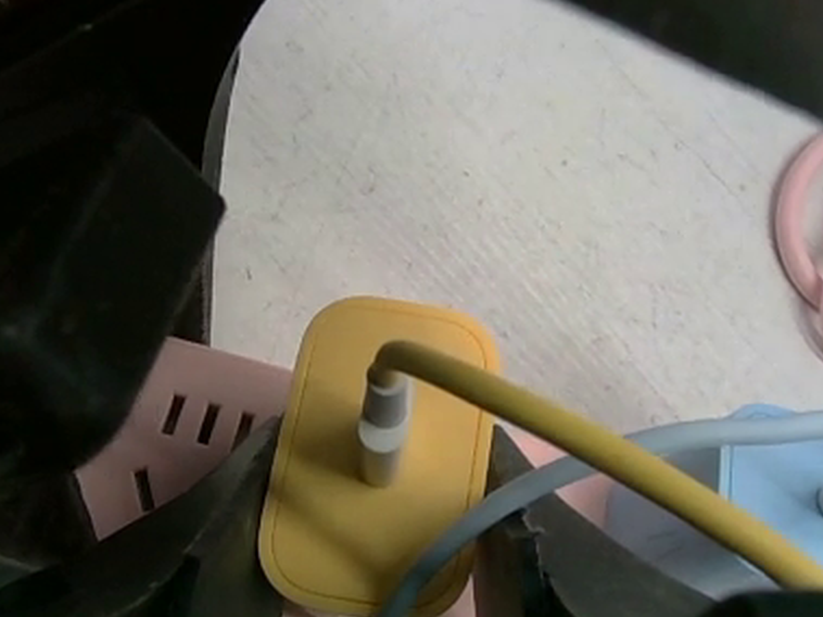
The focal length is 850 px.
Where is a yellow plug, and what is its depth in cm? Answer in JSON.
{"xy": [337, 542], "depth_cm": 10.7}
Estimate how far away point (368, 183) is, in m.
0.21
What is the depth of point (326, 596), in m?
0.10
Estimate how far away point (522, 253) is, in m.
0.22
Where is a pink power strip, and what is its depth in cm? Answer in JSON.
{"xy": [203, 400], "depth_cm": 15.5}
